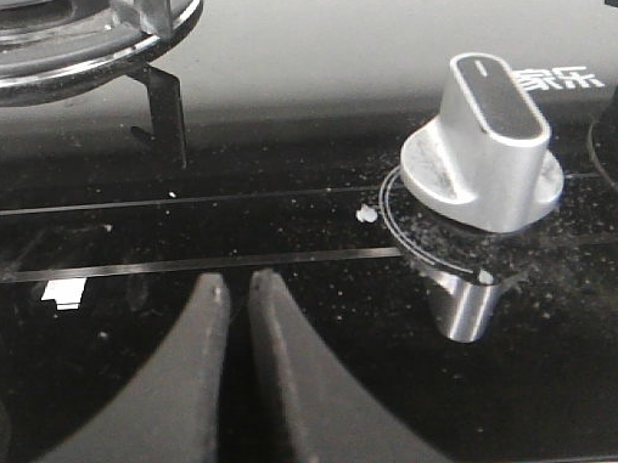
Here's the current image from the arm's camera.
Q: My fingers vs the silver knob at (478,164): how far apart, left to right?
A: 5.9 cm to the right
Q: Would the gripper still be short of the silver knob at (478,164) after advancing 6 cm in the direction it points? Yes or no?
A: no
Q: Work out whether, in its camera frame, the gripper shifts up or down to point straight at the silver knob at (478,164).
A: up
